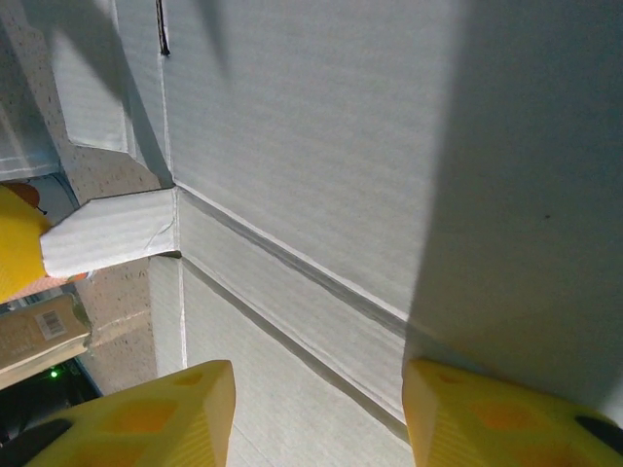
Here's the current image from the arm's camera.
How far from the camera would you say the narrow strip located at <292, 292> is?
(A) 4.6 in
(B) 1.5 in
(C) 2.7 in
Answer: A
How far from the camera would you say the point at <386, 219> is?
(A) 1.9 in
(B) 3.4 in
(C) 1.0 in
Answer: B
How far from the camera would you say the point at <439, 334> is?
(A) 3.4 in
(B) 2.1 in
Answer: A
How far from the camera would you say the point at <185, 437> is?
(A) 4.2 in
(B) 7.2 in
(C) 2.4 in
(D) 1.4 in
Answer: C
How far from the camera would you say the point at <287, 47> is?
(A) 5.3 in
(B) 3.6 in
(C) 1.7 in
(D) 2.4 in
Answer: B
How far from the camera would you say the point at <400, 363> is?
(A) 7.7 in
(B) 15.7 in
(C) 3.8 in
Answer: C
